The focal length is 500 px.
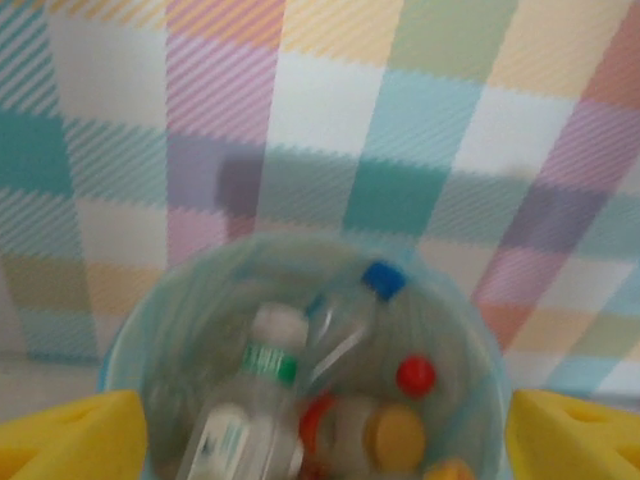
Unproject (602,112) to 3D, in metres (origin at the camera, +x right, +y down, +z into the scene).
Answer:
(0.252, -0.114, 0.440)

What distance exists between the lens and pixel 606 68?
0.413 metres

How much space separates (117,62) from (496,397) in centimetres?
37.9

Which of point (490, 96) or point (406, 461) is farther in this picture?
point (490, 96)

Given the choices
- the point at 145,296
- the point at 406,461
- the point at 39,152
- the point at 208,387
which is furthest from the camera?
the point at 39,152

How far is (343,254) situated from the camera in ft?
1.420

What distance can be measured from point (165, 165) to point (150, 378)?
0.203 metres

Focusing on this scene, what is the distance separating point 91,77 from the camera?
40.2 centimetres

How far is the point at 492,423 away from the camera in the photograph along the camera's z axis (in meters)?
0.331

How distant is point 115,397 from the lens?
0.280 feet

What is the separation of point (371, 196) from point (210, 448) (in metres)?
0.277

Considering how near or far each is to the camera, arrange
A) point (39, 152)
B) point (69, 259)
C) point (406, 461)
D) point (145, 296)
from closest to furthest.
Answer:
point (406, 461) < point (145, 296) < point (39, 152) < point (69, 259)

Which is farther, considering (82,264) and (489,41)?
(82,264)

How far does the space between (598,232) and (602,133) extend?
0.420ft

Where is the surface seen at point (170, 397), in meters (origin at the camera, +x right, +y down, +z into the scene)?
(-0.106, 0.112, 0.359)

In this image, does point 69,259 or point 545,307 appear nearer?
point 69,259

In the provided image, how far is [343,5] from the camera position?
14.70 inches

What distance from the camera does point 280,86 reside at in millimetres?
415

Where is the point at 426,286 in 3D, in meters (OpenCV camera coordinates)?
(0.087, 0.037, 0.409)

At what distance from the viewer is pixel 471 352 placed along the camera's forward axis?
37.2cm

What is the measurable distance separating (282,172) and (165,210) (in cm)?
12.5

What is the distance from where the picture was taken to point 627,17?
38.5cm

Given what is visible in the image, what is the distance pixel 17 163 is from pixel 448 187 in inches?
15.90
